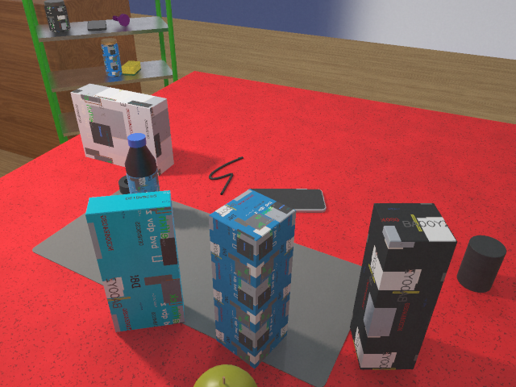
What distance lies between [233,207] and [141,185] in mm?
329

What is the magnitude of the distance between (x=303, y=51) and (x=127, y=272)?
4.23 metres

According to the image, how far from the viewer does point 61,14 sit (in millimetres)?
1707

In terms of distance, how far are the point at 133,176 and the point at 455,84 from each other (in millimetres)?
3583

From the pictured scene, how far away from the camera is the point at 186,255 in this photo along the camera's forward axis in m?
0.73

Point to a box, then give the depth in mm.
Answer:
[119,120], 902 mm

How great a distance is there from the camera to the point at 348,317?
2.046ft

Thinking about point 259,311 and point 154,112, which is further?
point 154,112

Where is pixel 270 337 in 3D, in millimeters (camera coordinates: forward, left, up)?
(554, -16, -183)

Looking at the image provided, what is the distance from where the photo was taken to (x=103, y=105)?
899mm

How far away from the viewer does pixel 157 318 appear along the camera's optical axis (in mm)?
597

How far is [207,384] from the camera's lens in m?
0.46

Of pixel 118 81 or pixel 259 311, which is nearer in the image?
pixel 259 311

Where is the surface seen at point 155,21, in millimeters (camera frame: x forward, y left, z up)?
(1916, 451, 755)

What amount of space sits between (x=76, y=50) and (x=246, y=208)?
200.4cm

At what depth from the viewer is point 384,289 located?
47.3 cm

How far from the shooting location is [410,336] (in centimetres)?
51.8

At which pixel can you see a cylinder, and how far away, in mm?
[480,264], 640 mm

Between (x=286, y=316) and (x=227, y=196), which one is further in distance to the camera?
(x=227, y=196)
